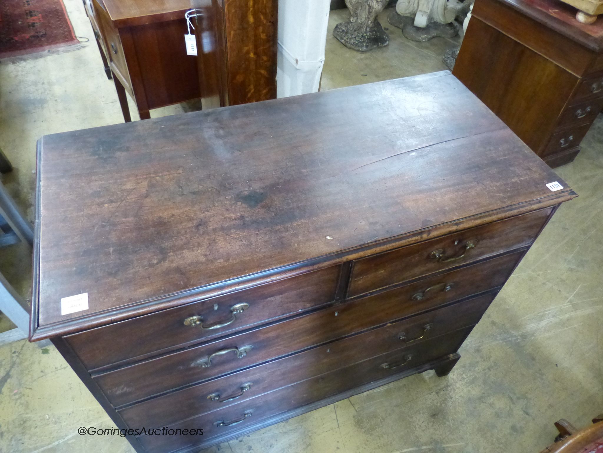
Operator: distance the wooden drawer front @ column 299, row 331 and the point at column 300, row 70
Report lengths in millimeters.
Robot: 814
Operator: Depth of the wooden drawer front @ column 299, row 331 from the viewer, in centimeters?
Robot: 127
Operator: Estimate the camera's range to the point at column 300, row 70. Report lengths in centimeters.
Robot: 171
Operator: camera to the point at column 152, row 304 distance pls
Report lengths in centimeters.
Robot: 103
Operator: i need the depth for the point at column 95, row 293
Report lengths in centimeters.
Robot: 103
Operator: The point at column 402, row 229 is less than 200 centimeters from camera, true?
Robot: Yes.
